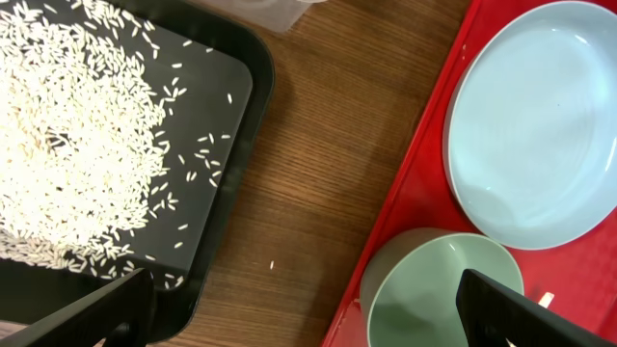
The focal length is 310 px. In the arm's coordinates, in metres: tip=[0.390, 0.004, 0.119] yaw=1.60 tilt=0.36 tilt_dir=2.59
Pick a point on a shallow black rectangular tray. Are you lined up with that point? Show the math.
Shallow black rectangular tray: at (40, 289)
Going straight down, the gripper lands at: (271, 194)
Offset right in the picture ≈ -0.142 m
Offset up in the picture ≈ -0.050 m
Picture right, in the arm's axes = (cos(yaw), sin(yaw)) = (cos(1.60), sin(1.60)) = (-0.029, 1.000)
Picture up, in the arm's axes = (-sin(yaw), cos(yaw)) = (-1.000, -0.029)
Move = offset right * picture right + offset up * picture up = -0.142 * (-0.029, 1.000) + (-0.050) * (-1.000, -0.029) = (0.054, -0.141) m
Goal = tip + move = (0.390, 0.004) + (0.054, -0.141) = (0.444, -0.137) m
Distance to move = sqrt(0.054^2 + (-0.141)^2) = 0.151 m
Lined up (within 0.02 m)? 0.151 >= 0.02, so no
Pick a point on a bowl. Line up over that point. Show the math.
Bowl: at (412, 275)
Going straight down, the gripper lands at: (271, 194)
Offset right in the picture ≈ 0.111 m
Offset up in the picture ≈ -0.069 m
Picture right, in the arm's axes = (cos(yaw), sin(yaw)) = (cos(1.60), sin(1.60)) = (-0.029, 1.000)
Picture up, in the arm's axes = (-sin(yaw), cos(yaw)) = (-1.000, -0.029)
Move = offset right * picture right + offset up * picture up = 0.111 * (-0.029, 1.000) + (-0.069) * (-1.000, -0.029) = (0.066, 0.113) m
Goal = tip + move = (0.390, 0.004) + (0.066, 0.113) = (0.456, 0.117) m
Distance to move = sqrt(0.066^2 + 0.113^2) = 0.131 m
Lined up before the move (within 0.02 m)? 0.131 >= 0.02, so no
